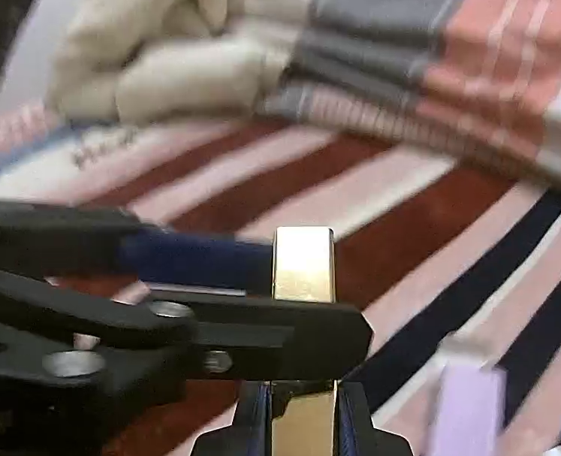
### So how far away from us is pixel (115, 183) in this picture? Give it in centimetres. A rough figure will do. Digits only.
54

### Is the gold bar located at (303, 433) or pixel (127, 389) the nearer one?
pixel (127, 389)

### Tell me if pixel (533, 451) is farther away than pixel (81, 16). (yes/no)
no

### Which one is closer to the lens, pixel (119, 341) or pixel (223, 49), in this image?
pixel (119, 341)

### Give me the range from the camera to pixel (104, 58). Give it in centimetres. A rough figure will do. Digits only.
68

